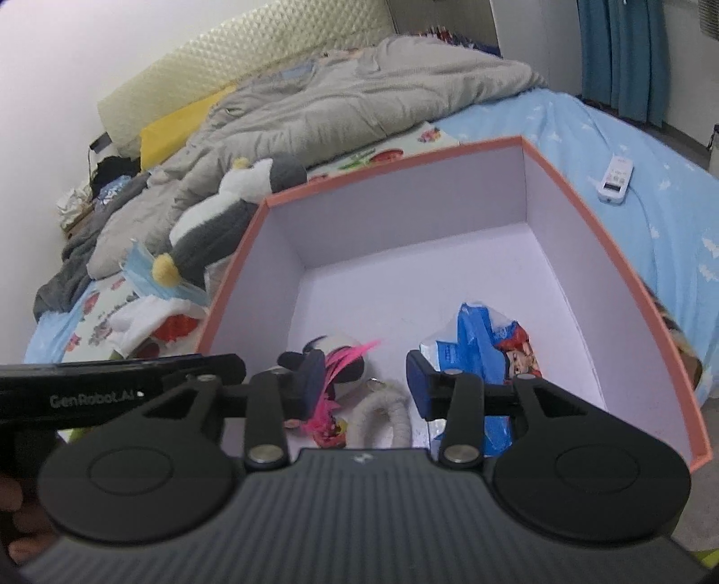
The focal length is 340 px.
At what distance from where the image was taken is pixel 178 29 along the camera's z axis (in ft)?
4.234

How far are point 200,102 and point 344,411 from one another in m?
1.869

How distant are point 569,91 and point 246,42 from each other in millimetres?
2016

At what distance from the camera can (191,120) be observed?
57.07 inches

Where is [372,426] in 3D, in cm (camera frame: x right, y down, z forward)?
(0.7, 11.9, 25.2)

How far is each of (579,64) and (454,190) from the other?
85.75 inches

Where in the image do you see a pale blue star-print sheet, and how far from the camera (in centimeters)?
[606,135], 46.5 centimeters

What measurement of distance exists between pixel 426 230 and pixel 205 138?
83.3cm

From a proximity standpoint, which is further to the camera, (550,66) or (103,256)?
(550,66)

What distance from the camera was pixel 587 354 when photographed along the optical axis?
0.237 metres

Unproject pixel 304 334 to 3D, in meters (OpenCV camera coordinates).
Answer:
(-0.066, 0.060, 0.364)

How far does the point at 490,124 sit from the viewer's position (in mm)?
593

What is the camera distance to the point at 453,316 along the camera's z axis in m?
0.319

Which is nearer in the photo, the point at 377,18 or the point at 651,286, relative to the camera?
the point at 651,286

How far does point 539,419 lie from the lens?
0.068m

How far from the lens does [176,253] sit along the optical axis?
400 millimetres

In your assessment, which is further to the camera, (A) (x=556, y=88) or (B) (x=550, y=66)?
(A) (x=556, y=88)

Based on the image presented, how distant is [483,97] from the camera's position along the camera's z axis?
2.188ft
